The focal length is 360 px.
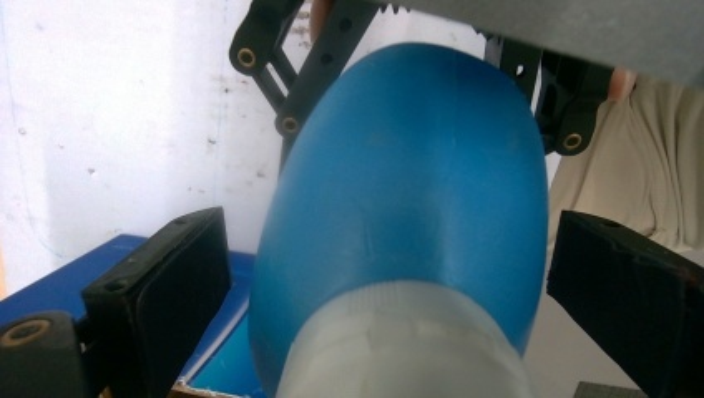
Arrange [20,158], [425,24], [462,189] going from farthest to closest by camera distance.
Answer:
[20,158] → [425,24] → [462,189]

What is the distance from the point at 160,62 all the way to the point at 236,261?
182 mm

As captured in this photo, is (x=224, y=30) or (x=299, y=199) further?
(x=224, y=30)

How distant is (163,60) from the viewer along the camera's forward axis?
29.7 cm

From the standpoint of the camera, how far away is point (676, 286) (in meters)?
0.061

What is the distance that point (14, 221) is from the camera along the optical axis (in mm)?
344

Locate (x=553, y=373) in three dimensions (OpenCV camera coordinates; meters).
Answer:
(0.688, 0.599, 1.223)

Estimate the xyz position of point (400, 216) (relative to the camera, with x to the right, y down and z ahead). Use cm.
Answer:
(0.8, 0.3, 6.0)

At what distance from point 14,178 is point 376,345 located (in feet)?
1.398

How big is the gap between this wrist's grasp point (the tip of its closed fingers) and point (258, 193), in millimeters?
238

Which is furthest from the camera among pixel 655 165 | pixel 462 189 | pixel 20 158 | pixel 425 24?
pixel 655 165

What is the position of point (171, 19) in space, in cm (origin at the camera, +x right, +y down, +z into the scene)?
(-14.5, -14.5, 28.6)

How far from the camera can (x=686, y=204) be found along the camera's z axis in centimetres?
38.7

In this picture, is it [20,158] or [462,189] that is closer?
[462,189]

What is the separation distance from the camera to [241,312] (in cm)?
25.9

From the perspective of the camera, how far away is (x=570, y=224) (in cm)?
8.6

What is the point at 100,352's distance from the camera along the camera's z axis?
62 mm

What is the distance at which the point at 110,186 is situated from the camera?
331mm

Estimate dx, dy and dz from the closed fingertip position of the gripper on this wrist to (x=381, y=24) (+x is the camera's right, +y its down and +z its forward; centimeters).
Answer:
(1.3, -14.7, 17.2)

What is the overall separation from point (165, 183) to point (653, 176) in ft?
1.656

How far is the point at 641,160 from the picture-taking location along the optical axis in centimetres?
39.3

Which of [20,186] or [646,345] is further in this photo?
[20,186]

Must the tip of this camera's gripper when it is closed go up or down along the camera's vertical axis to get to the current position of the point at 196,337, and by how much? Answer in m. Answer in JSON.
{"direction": "down", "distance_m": 0.025}

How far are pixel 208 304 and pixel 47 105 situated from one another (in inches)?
13.22

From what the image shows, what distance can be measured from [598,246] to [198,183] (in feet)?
1.045

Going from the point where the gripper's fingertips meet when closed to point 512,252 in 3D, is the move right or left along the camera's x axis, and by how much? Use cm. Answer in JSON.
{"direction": "right", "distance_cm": 1.9}
